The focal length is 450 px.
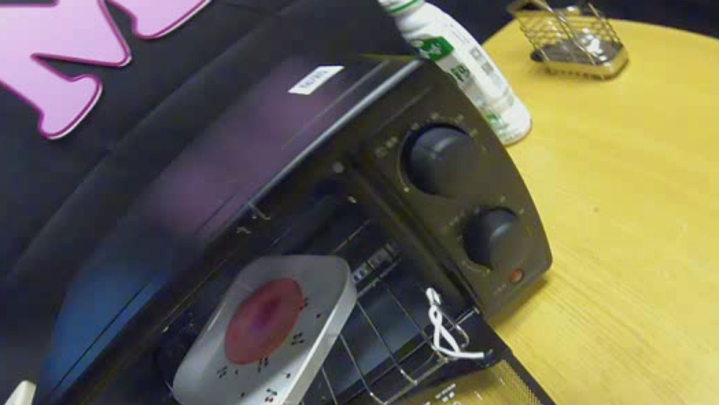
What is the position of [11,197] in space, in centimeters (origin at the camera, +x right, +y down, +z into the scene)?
(-47.9, -4.8, 50.7)

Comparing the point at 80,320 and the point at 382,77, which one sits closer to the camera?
the point at 382,77

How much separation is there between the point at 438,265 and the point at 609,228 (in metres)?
0.155

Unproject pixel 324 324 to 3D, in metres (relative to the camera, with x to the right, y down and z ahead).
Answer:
(-0.020, 0.083, 0.257)

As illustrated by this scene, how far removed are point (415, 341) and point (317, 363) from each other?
2.45 inches

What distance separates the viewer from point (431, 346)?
0.244m

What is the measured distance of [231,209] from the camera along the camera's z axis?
191 millimetres

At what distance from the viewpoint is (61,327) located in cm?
26.0

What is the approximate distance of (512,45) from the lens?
24.38 inches

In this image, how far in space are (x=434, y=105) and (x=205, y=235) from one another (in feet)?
0.403

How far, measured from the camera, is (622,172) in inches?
12.83

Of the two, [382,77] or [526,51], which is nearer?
[382,77]

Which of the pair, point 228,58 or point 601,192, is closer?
point 601,192

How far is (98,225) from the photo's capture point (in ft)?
1.880

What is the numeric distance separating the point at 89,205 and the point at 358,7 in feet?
1.825

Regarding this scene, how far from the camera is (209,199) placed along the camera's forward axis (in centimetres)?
22.0

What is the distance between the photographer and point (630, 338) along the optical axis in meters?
0.226

